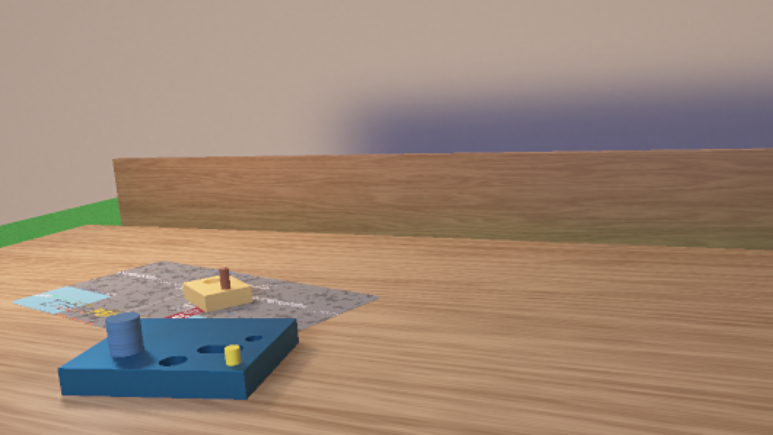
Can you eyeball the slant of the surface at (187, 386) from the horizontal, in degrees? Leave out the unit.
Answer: 90
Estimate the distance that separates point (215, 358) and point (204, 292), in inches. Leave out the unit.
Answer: 10.7
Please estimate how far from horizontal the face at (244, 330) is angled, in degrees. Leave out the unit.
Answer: 2
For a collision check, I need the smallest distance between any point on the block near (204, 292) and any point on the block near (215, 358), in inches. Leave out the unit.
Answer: 4.2
